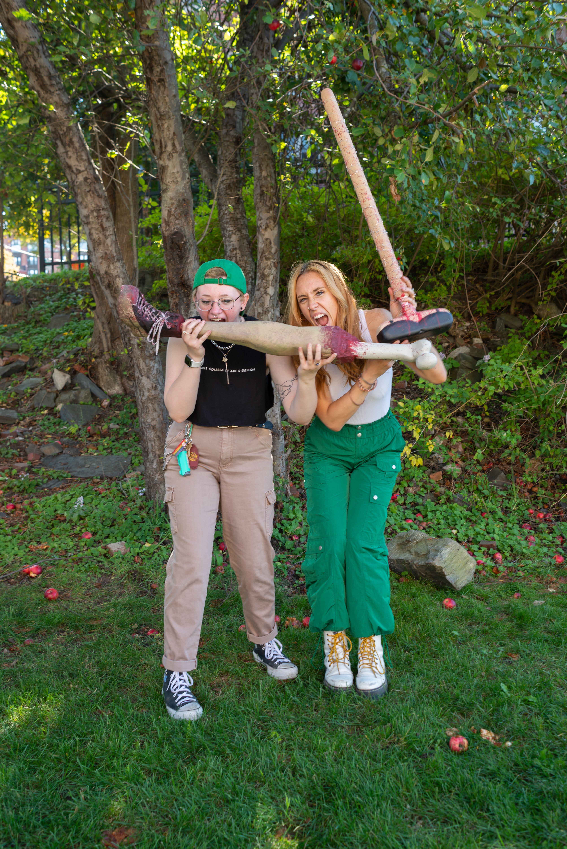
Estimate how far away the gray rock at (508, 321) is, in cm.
709.0
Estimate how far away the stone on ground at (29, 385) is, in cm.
814.1
